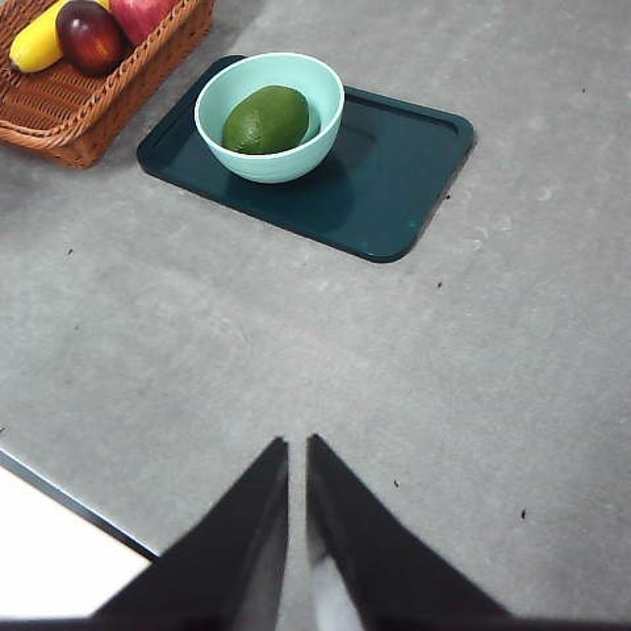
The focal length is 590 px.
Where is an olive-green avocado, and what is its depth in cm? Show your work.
Pixel: (267, 120)
Opposite edges: (226, 120), (308, 120)
Span in pixels = 308 − 226 = 82 px
Actual span ≈ 6.5 cm
Depth = focal length × actual span / span in pixels = 590 × 6.5 / 82 = 46.8 cm
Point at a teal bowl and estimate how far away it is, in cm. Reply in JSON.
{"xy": [312, 82], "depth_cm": 49.6}
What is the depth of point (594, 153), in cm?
48.9
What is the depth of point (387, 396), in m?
0.400
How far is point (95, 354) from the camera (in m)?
0.443
